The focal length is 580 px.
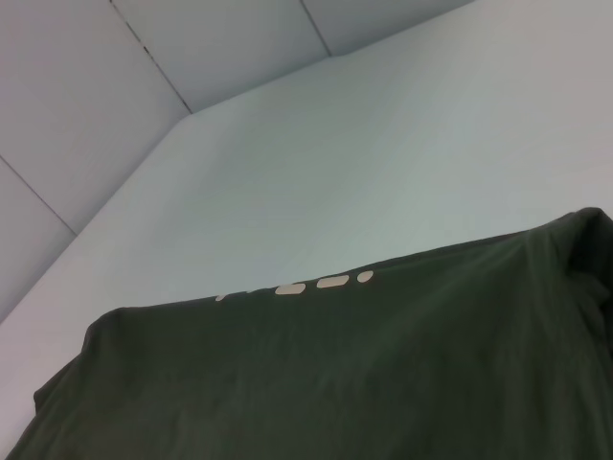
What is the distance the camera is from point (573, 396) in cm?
29.1

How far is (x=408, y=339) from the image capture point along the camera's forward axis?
381 mm

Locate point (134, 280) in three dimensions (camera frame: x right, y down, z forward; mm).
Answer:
(-229, 63, 751)

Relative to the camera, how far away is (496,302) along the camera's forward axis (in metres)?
0.352

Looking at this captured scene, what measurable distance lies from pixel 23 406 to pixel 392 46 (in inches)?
27.70

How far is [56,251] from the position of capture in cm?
101.1

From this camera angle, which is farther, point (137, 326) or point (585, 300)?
point (137, 326)

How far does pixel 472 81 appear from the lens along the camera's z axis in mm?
666

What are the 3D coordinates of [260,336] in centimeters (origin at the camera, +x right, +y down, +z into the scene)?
(-4.5, 9.2, 50.6)

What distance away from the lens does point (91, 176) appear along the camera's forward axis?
1.076m

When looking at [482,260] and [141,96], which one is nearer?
[482,260]

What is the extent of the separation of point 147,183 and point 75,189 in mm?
130

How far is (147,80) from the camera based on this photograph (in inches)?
46.87

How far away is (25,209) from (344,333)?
731mm

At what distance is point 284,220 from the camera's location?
0.650 metres

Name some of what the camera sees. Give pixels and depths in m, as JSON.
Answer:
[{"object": "lettering", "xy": [335, 282], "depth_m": 0.507}, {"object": "shirt", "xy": [364, 375], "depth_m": 0.403}]

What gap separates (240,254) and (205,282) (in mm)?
49

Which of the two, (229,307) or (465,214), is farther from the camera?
(229,307)
